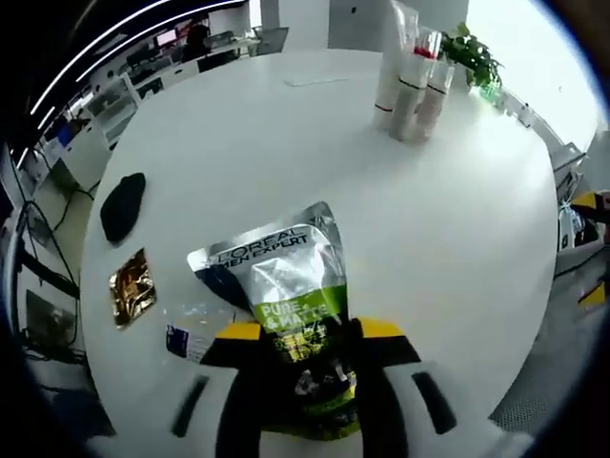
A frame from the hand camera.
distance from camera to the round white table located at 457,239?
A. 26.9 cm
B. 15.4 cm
B

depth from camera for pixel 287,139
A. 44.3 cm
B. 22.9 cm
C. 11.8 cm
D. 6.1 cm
B

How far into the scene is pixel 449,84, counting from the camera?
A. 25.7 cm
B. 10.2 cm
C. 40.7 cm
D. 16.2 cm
D

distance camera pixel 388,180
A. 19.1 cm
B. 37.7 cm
A

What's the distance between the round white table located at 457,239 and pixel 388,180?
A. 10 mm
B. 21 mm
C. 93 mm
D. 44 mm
C

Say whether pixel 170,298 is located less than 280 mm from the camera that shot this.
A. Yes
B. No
A

